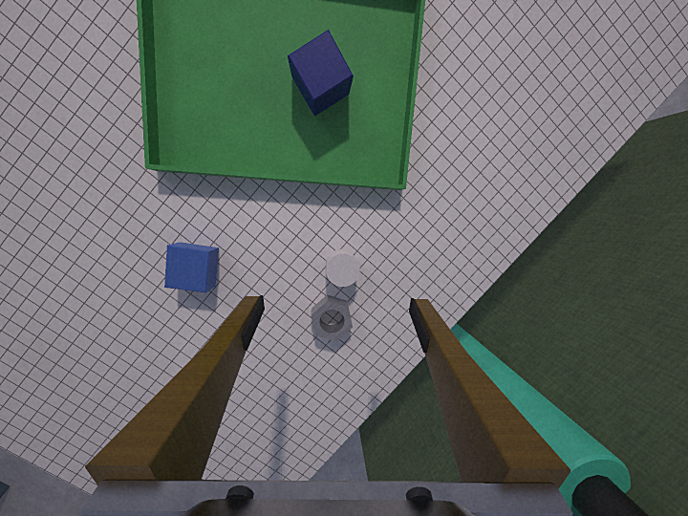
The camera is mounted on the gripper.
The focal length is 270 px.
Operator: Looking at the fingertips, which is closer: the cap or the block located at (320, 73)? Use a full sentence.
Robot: Weighing the cap against the block located at (320, 73), the one closer to the hand is the cap.
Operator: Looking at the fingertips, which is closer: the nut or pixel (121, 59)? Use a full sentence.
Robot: Weighing the nut against pixel (121, 59), the one closer to the hand is the nut.
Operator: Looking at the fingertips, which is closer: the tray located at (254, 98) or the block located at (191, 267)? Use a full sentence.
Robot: Weighing the tray against the block located at (191, 267), the one closer to the hand is the block.
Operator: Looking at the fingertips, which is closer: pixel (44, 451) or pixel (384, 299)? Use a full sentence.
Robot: Weighing pixel (44, 451) against pixel (384, 299), the one closer to the hand is pixel (384, 299).
